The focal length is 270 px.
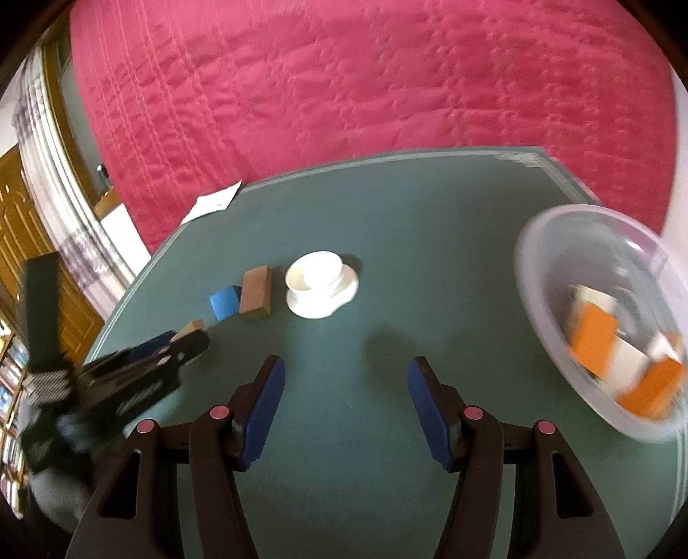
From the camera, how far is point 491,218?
24.9cm

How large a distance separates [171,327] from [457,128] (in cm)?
54.2

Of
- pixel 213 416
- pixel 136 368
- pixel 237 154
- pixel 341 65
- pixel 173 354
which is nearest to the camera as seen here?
pixel 213 416

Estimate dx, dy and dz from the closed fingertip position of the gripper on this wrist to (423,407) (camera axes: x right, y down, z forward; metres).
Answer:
(0.027, 0.006, -0.042)

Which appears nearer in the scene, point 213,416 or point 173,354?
point 213,416

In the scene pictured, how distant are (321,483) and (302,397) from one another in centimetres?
6.2

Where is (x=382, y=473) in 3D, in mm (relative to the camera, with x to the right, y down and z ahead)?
(21, 103, 123)

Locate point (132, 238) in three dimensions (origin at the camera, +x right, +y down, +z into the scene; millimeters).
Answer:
(-1468, -359, 1373)

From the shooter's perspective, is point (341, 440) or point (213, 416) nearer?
point (213, 416)

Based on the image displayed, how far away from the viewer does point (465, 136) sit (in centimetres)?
38.8

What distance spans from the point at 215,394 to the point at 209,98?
22.92 inches

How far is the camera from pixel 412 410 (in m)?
0.14

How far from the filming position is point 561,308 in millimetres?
153

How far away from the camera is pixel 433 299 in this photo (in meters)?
0.20

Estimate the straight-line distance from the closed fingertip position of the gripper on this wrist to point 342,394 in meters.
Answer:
0.05

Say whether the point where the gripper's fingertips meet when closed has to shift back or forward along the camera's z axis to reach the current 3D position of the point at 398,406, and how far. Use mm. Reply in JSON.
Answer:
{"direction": "forward", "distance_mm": 20}

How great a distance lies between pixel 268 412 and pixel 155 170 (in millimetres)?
787

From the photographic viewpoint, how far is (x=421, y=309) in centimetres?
19.6

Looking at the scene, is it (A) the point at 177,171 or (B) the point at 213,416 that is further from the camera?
(A) the point at 177,171

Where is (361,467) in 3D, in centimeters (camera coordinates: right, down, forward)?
(0.9, 10.2, 12.9)

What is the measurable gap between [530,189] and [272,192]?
0.42 meters

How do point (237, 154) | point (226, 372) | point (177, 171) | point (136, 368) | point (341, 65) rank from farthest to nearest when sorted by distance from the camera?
point (177, 171) → point (237, 154) → point (341, 65) → point (226, 372) → point (136, 368)

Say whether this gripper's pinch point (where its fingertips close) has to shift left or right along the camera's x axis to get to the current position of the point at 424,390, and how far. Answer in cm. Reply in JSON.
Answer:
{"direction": "right", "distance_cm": 2.8}

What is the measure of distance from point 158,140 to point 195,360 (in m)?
0.64

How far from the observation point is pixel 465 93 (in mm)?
331

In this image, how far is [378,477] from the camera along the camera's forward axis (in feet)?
0.40

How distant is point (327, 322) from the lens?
0.692 feet
